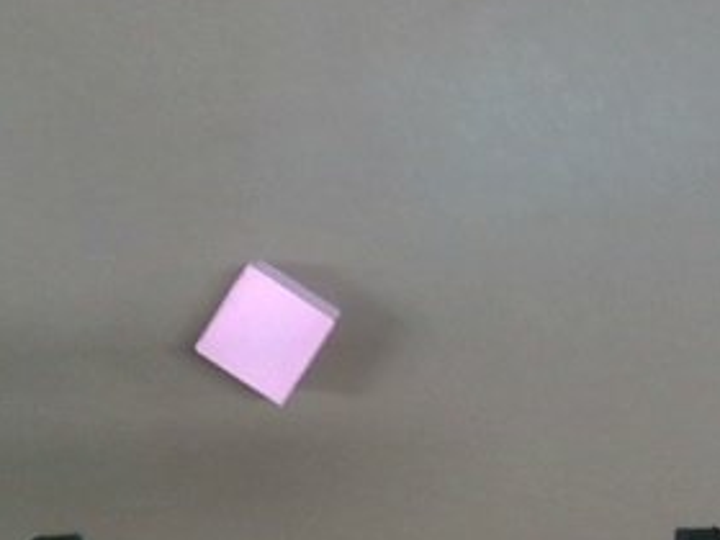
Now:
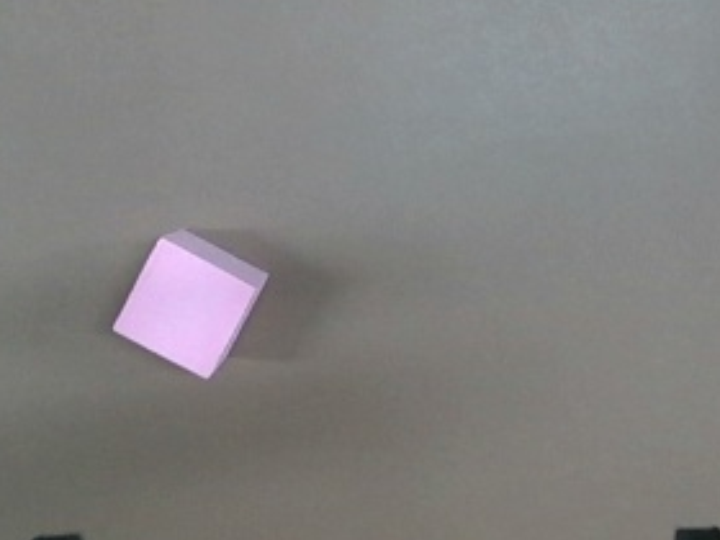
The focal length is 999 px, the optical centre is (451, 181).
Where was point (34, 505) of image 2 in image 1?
[96, 516]
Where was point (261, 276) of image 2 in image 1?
[334, 312]
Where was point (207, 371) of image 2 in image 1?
[280, 398]
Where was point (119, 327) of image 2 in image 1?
[201, 348]
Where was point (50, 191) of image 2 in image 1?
[142, 215]
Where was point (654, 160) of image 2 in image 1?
[715, 231]
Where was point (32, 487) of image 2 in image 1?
[96, 499]
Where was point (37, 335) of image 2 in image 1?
[116, 352]
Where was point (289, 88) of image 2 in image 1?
[376, 136]
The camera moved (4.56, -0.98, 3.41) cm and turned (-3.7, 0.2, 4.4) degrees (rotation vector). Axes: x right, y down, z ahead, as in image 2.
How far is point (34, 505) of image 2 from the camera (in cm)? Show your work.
Same point in image 1: (96, 516)
Lens distortion: small
With the camera's turn undone = (96, 516) rotated by (3.7, -0.2, -4.4) degrees = (123, 472)
Disparity in x = 123 - 34 = 89 px
Pixels from centre = 123 - 451 = -328 px
Depth = (focal length · move right - pixels from centre · move ahead) / disparity = (999 · 4.56 - (-328) · 3.41) / 89 = (4555.44 - (-1118.48)) / 89 = 5673.92 / 89 = 63.8 cm
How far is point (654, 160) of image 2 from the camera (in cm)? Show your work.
Same point in image 1: (715, 231)
Lens distortion: small
With the camera's turn undone = (715, 231) rotated by (3.7, -0.2, -4.4) degrees = (712, 146)
Disparity in x = 712 - 654 = 58 px
Pixels from centre = 712 - 451 = 261 px
Depth = (focal length · move right - pixels from centre · move ahead) / disparity = (999 · 4.56 - 261 · 3.41) / 58 = (4555.44 - 890.01) / 58 = 3665.43 / 58 = 63.2 cm
